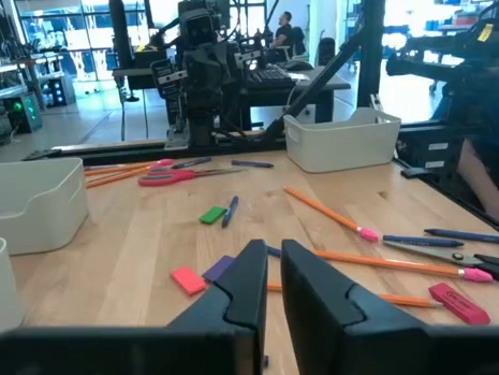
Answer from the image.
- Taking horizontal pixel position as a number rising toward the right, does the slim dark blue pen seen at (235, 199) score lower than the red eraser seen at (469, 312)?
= yes
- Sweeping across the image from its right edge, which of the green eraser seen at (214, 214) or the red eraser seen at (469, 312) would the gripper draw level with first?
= the red eraser
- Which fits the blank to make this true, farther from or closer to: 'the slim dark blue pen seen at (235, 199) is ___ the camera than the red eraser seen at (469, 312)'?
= farther from
